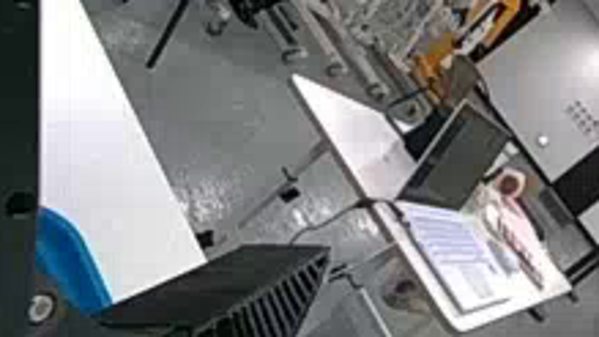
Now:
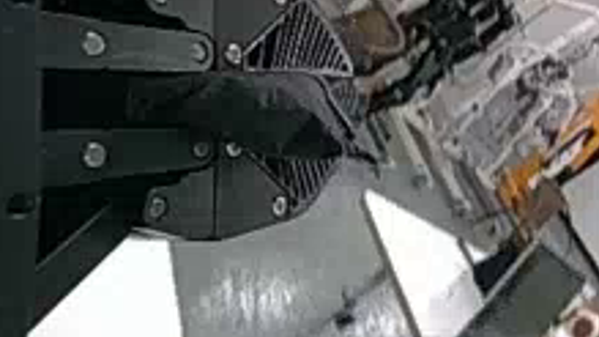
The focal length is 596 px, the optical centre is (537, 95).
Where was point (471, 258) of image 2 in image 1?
[400, 130]
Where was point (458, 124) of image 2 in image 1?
[365, 10]
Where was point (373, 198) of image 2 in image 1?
[300, 80]
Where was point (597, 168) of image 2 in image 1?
[510, 43]
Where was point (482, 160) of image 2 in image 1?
[394, 44]
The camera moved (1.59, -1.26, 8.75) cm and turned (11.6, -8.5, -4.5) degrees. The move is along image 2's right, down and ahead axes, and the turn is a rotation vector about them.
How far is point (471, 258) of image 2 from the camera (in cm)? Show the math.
Match in image 1: (400, 130)
Lens distortion: small
Corrected for the turn = (400, 130) rotated by (-11.6, 8.5, 4.5) degrees = (481, 244)
Parallax in y = 244 − 258 = -14 px
Pixels from centre = 244 − 95 = 149 px
Depth = (focal length × move down − pixels from centre × move ahead) ÷ parallax = (596 × (-1.26) − 149 × 8.75) ÷ (-14) = (-750.96 − 1303.75) ÷ (-14) = -2054.71 ÷ (-14) = 146.8 cm
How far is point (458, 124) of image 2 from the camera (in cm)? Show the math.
Match in image 1: (365, 10)
Lens distortion: small
Corrected for the turn = (365, 10) rotated by (-11.6, 8.5, 4.5) degrees = (461, 123)
Parallax in x = 461 − 458 = 3 px, too small to triangulate
Estimated depth ≈ 545.0 cm
